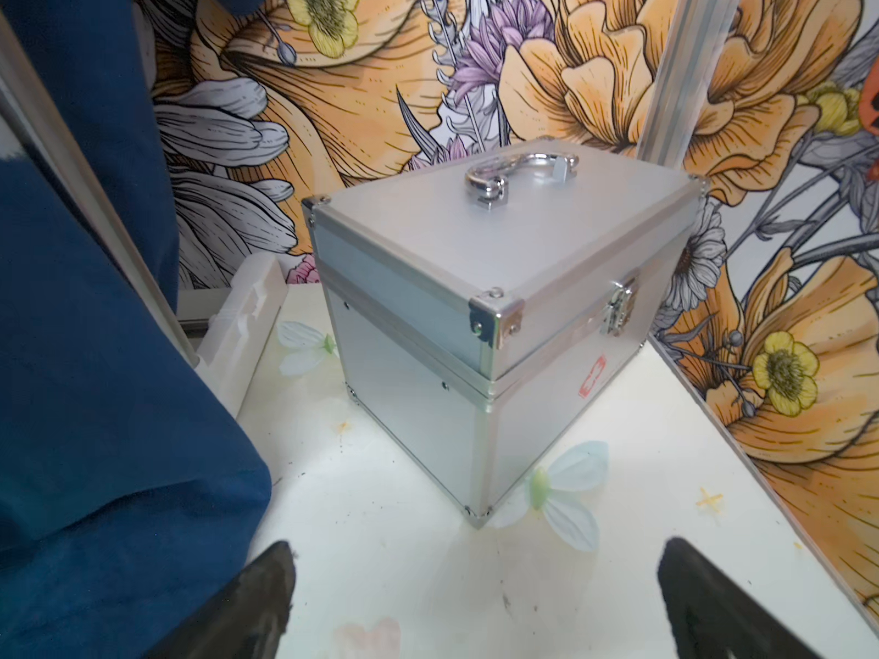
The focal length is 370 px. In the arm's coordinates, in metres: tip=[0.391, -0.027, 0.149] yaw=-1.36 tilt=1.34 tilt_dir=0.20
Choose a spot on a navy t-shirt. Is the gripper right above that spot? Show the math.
Navy t-shirt: pixel (73, 400)
Spot straight below the gripper: below the image
Offset right in the image ≈ -0.174 m
Offset up in the image ≈ 0.066 m
Image right, in the arm's axes = (cos(yaw), sin(yaw)) = (cos(-1.36), sin(-1.36)) = (0.209, -0.978)
Image up, in the arm's axes = (-sin(yaw), cos(yaw)) = (0.978, 0.209)
Move = offset right × image right + offset up × image up = -0.174 × (0.209, -0.978) + 0.066 × (0.978, 0.209) = (0.028, 0.184) m
New position = tip + move = (0.391, -0.027) + (0.028, 0.184) = (0.419, 0.157) m
Distance to move = √(0.028² + 0.184²) = 0.186 m
Lined up (within 0.02 m)? 0.186 ≥ 0.02, so no
